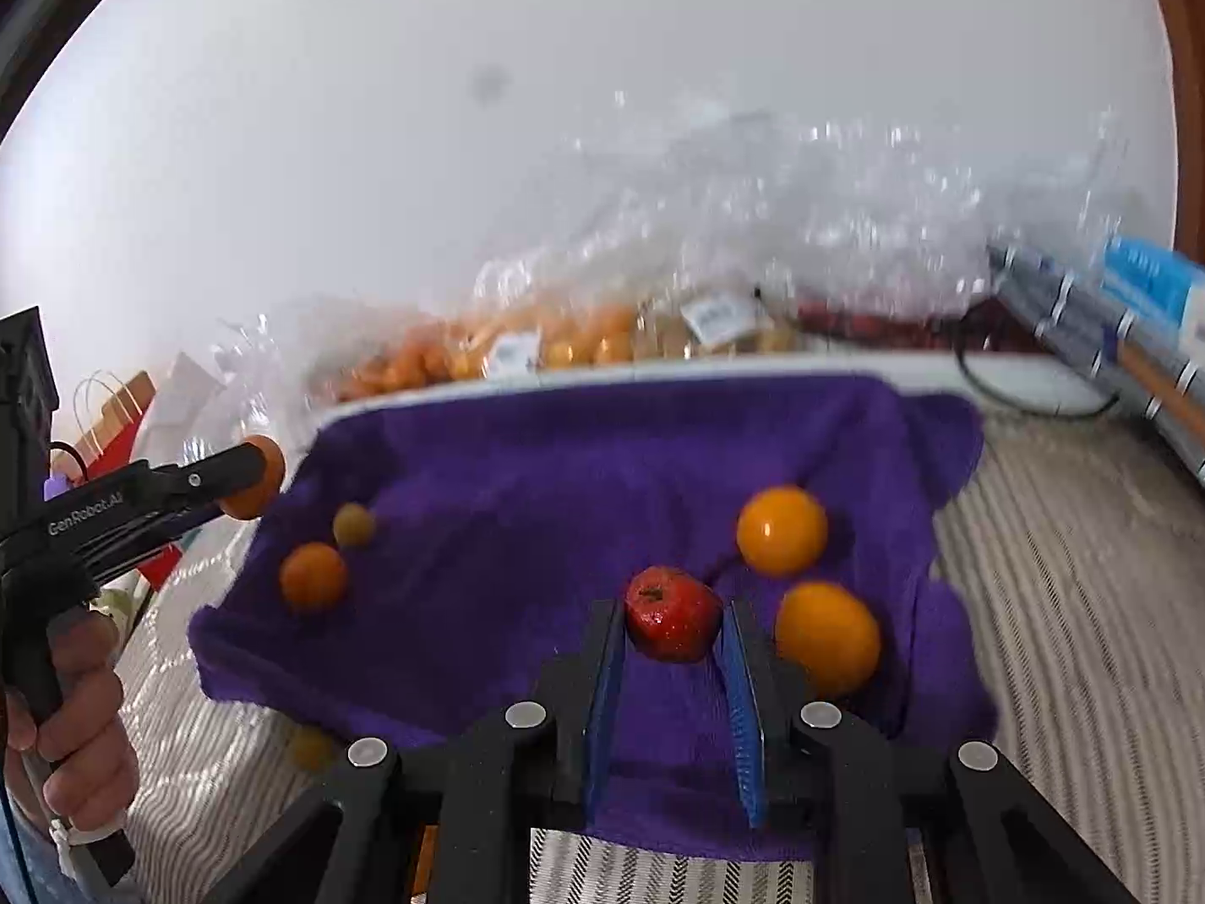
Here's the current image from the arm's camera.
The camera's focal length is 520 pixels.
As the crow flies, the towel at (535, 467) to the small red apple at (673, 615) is 19.4 centimetres.
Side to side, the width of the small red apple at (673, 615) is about 2.1 centimetres.
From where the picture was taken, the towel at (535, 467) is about 28.6 centimetres away.
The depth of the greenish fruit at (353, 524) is 25.0 centimetres.
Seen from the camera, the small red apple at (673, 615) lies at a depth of 11.2 centimetres.
